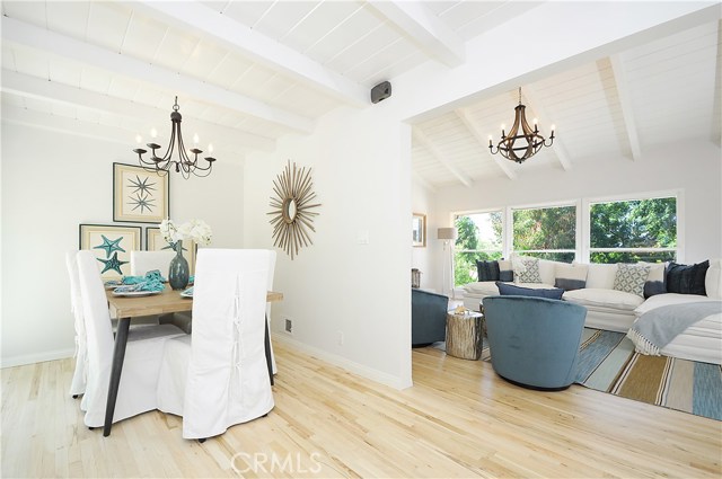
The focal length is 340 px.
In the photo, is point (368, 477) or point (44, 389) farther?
point (44, 389)

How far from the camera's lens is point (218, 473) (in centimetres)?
156

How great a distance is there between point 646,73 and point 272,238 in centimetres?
449

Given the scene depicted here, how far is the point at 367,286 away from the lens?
2854 millimetres

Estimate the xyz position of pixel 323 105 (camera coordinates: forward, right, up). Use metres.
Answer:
(3.16, -0.36, 1.27)

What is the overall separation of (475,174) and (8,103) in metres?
6.46

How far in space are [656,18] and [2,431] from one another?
3970 millimetres

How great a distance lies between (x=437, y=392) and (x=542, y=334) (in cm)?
88

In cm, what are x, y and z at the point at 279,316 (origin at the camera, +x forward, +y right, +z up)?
(391, -95, -90)

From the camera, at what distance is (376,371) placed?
2.74 metres

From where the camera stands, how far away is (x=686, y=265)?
173 inches

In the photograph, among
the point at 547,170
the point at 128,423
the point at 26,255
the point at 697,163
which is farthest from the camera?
the point at 547,170

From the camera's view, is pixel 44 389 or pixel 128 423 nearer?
pixel 128 423

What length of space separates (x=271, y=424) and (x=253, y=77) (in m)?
2.50

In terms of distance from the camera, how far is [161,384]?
7.01 ft

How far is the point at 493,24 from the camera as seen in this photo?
202 cm

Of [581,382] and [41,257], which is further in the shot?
[41,257]

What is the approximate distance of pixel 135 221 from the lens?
3.72 m

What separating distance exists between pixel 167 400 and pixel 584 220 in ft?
19.9

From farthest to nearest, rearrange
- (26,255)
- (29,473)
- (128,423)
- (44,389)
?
(26,255) > (44,389) > (128,423) > (29,473)

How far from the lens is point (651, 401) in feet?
7.64

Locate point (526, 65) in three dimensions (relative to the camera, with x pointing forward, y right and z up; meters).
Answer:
(1.93, 0.95, 1.00)

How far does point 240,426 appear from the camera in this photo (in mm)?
1979
